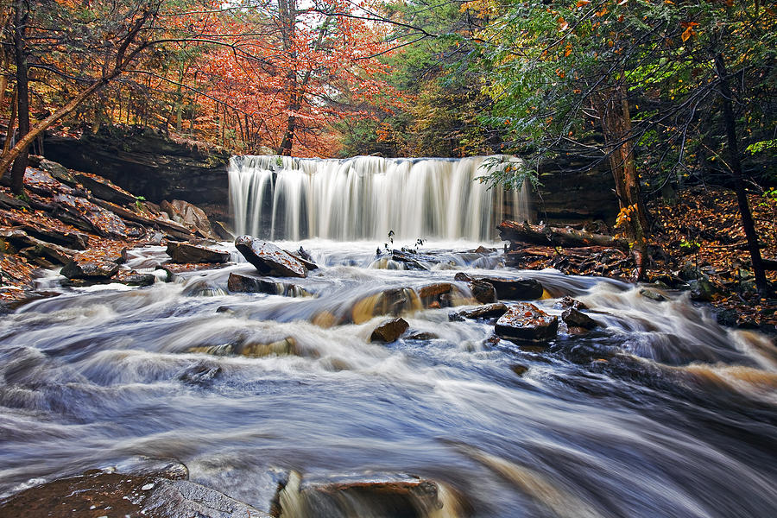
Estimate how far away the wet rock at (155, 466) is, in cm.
180.8
